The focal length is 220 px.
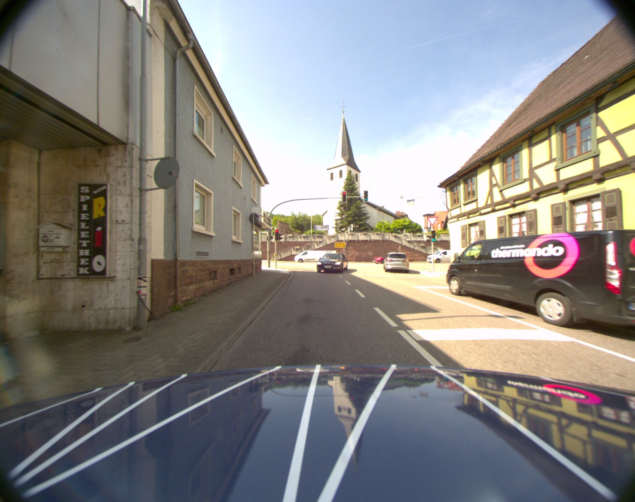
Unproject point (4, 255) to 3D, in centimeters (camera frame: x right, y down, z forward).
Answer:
(-442, 2, 314)

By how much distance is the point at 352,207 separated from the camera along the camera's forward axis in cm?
4580

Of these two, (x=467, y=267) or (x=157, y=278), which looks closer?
(x=157, y=278)

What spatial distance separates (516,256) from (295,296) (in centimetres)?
657

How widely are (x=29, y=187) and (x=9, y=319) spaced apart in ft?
6.35

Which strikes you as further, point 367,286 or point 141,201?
point 367,286

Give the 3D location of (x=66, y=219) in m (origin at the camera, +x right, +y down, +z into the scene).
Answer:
(-3.65, -0.49, 3.23)

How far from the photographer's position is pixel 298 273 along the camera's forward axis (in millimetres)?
16598

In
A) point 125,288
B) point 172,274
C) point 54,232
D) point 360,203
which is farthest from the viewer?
point 360,203

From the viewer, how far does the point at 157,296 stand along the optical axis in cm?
462

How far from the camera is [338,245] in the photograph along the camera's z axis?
39933 millimetres

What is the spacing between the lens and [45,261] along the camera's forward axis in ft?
10.2

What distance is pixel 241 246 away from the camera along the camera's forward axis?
36.0 feet

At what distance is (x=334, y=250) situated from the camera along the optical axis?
131ft

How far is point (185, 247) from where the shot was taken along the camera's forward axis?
5.91 m

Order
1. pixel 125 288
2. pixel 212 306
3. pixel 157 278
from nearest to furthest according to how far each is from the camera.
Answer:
pixel 125 288 → pixel 157 278 → pixel 212 306

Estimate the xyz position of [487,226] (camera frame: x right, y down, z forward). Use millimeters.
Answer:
(8991, -1425, 11897)

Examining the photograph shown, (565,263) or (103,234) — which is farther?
(565,263)

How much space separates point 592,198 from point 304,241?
122 feet

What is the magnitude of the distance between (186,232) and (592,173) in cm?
1268

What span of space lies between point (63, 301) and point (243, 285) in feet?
22.0

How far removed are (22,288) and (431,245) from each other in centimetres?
4797

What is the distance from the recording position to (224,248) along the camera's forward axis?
863 cm
